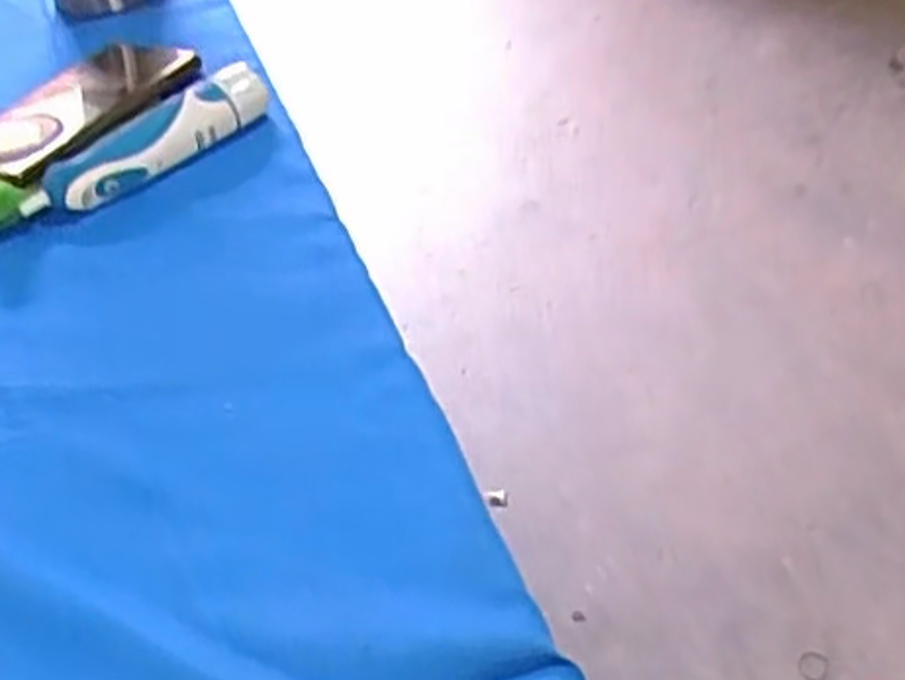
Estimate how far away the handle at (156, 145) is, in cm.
66.0
